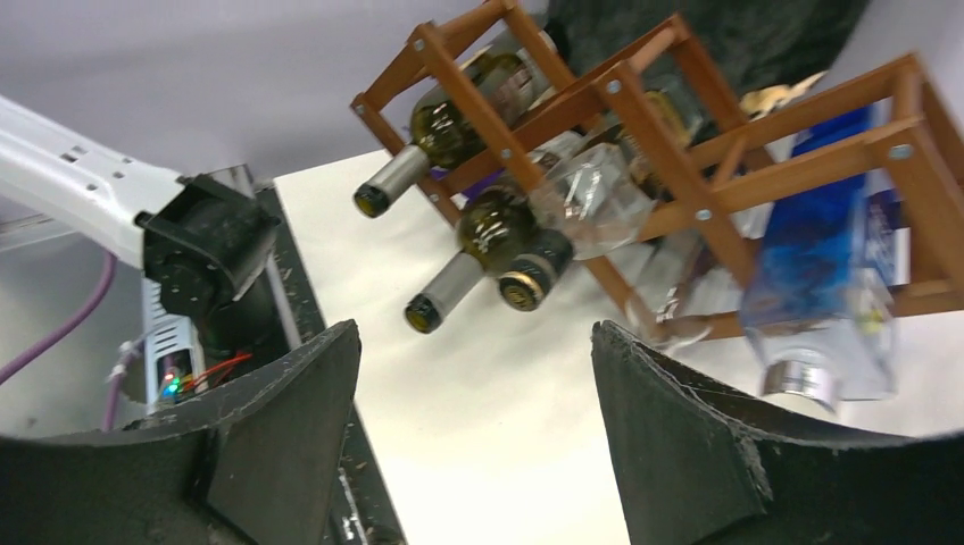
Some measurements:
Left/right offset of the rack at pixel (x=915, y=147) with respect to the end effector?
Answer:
9 inches right
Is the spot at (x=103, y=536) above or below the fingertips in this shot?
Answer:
below
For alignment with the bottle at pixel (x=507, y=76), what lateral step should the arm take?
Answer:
1 inch right
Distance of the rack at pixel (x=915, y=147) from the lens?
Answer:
approx. 10 inches
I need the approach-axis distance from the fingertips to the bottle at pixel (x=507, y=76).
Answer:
approx. 14 inches
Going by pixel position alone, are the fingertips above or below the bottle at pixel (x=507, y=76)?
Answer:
below
